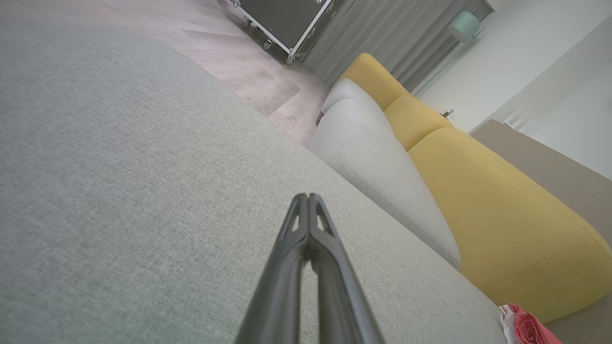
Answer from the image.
The distance between the camera and pixel (345, 26) comes out to 3050 millimeters.
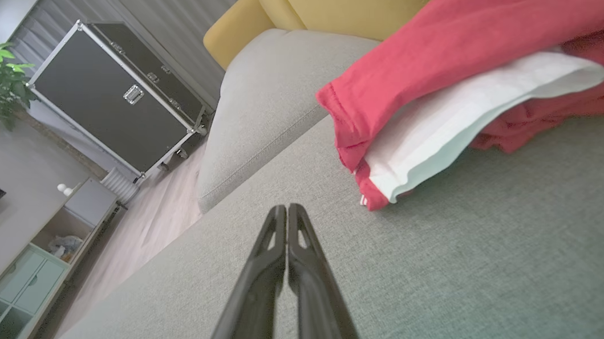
The distance between the camera and pixel (162, 85) comes out to 2595 millimeters.
